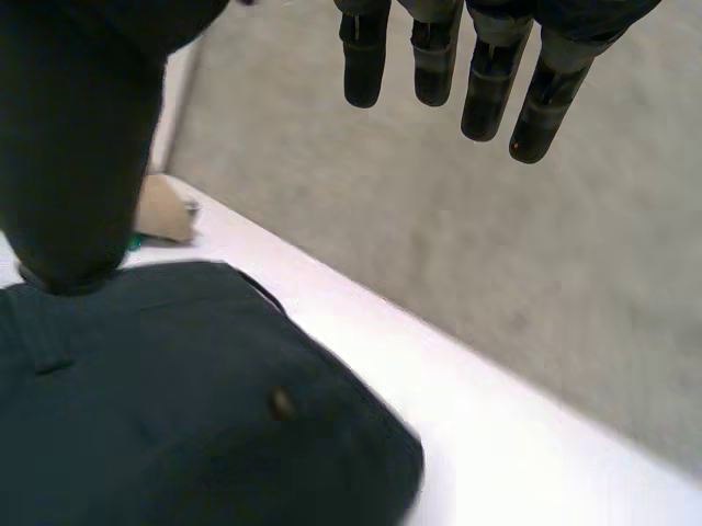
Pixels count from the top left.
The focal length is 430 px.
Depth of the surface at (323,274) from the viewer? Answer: Approximately 71.7 centimeters.
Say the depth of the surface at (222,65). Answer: Approximately 85.5 centimeters.
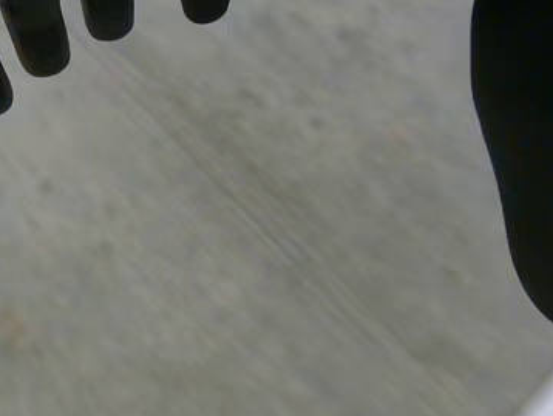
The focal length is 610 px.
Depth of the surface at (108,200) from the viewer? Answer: Approximately 57.2 centimeters.
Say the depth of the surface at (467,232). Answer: Approximately 62.6 centimeters.
